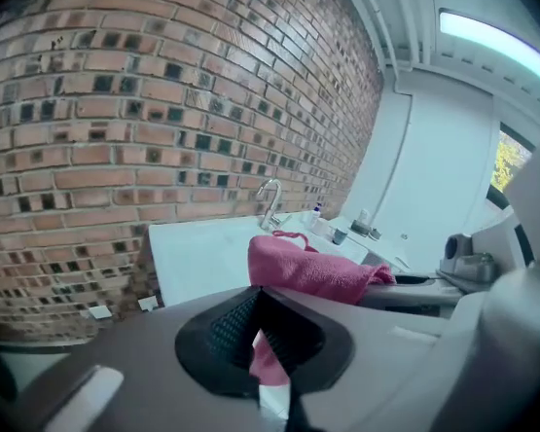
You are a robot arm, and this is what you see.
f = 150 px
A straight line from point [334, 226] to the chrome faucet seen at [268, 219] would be 831 mm long.
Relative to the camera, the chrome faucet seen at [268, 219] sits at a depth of 694 mm.
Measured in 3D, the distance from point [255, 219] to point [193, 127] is 475 mm.
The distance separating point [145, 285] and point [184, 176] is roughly 490 mm.
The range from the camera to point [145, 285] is 457 mm.
